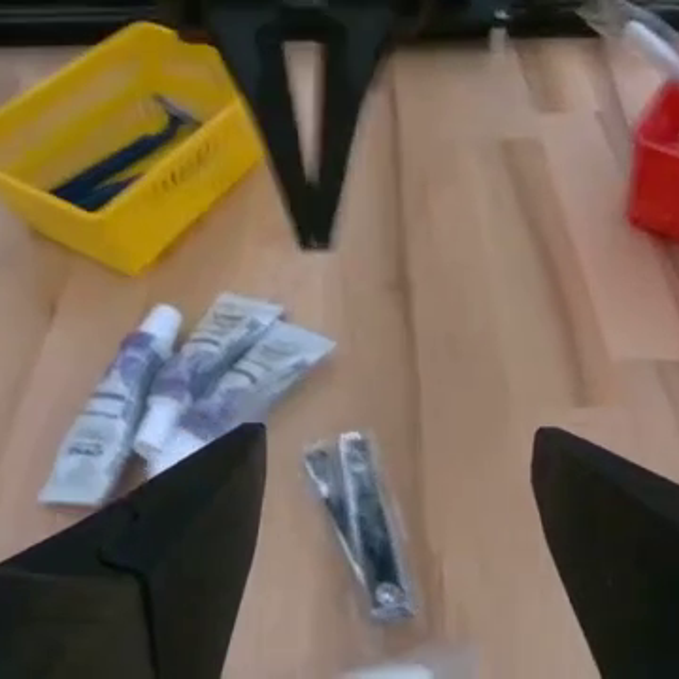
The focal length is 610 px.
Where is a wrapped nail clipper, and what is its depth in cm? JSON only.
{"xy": [363, 519], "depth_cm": 23.9}
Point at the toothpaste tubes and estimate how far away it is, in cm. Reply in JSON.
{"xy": [180, 389], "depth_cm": 25.8}
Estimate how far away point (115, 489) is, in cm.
25.5
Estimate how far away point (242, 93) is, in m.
0.146
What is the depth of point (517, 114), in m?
0.413
